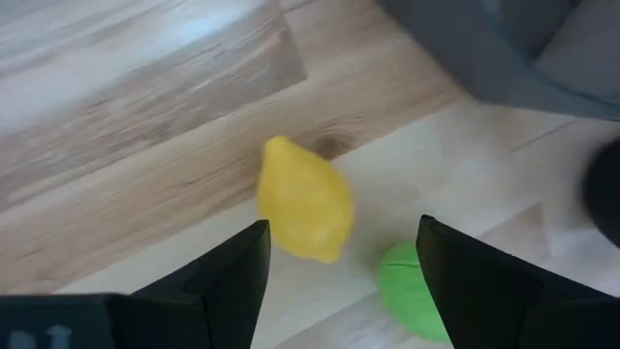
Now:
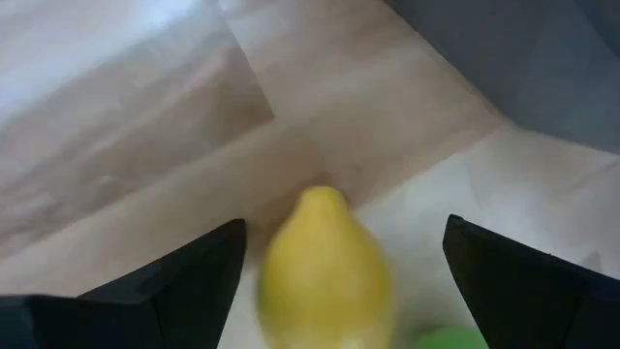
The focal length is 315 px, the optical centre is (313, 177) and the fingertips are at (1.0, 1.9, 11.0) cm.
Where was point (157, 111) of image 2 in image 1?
[234, 67]
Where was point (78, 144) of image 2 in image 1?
[186, 85]
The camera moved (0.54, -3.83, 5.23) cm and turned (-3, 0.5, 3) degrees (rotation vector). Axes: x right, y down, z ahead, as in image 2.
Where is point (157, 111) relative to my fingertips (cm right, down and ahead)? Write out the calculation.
Same point in image 1: (234, 67)
Lens distortion: small
Corrected for the turn = (234, 67) rotated by (3, -0.5, -3) degrees = (223, 52)
Shift in x = 223 - 157 = 66 px
Pixels from centre = 223 - 313 = -90 px
Depth = (focal length · move right - pixels from centre · move ahead) / shift = (315 · 0.54 - (-90) · 5.23) / 66 = (170.1 - (-470.7)) / 66 = 640.8 / 66 = 9.7 cm
Right of the camera = (x - centre x) · depth / focal length = (157 - 313) · 9.7 / 315 = -4.8 cm
Down from the camera = (y - centre y) · depth / focal length = (111 - 177) · 9.7 / 315 = -2.0 cm
From the fingertips = (right, down, depth) - fingertips = (-4.8, -2.0, 9.7) - (1.0, 1.9, 11.0) = (-5.8, -3.9, -1.3) cm
If I closed now, would that point be between the fingertips? no
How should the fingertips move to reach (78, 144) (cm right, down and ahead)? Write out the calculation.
Same point in image 1: (186, 85)
Lens distortion: small
Corrected for the turn = (186, 85) rotated by (3, -0.5, -3) degrees = (175, 73)
Shift in x = 175 - 78 = 97 px
Pixels from centre = 175 - 313 = -138 px
Depth = (focal length · move right - pixels from centre · move ahead) / shift = (315 · 0.54 - (-138) · 5.23) / 97 = (170.1 - (-721.74)) / 97 = 891.84 / 97 = 9.2 cm
Right of the camera = (x - centre x) · depth / focal length = (78 - 313) · 9.2 / 315 = -6.9 cm
Down from the camera = (y - centre y) · depth / focal length = (144 - 177) · 9.2 / 315 = -1.0 cm
From the fingertips = (right, down, depth) - fingertips = (-6.9, -1.0, 9.2) - (1.0, 1.9, 11.0) = (-7.9, -2.9, -1.8) cm
If I closed now, would that point be between the fingertips? no
